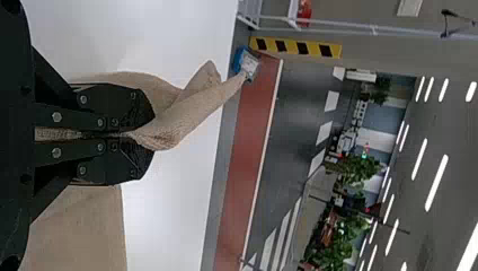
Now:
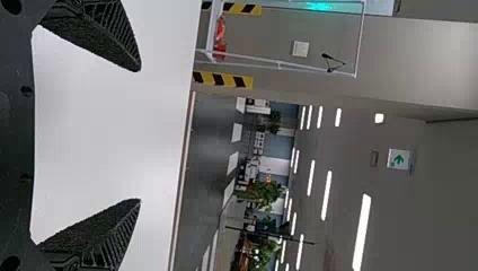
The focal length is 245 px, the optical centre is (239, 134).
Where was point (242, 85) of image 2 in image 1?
[329, 54]
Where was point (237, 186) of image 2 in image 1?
[327, 157]
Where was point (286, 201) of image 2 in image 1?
[385, 180]
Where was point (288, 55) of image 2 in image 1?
[391, 16]
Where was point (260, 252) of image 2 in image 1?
[346, 226]
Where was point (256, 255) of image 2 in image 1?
[341, 229]
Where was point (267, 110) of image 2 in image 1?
[373, 77]
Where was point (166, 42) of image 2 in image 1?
[188, 41]
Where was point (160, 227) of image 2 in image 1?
[193, 202]
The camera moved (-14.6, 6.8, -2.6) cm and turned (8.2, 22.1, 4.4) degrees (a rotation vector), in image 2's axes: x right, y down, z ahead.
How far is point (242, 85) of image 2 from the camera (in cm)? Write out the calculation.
Same point in image 1: (329, 54)
Lens distortion: small
Without the rotation = (329, 54) rotated by (-8.2, -22.1, -4.4) degrees = (225, 92)
Parallax in x = 225 - 242 = -17 px
Pixels from centre = 225 - 239 = -14 px
Depth = (focal length * move right - pixels from centre * move ahead) / parallax = (245 * (-14.6) - (-14) * (-2.6)) / (-17) = (-3577 - 36.4) / (-17) = -3613.4 / (-17) = 212.6 cm
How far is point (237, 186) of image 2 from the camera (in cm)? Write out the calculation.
Same point in image 1: (327, 157)
Lens distortion: small
Without the rotation = (327, 157) rotated by (-8.2, -22.1, -4.4) degrees = (232, 188)
Parallax in x = 232 - 237 = -5 px, too small to triangulate
Depth ≈ 906.6 cm
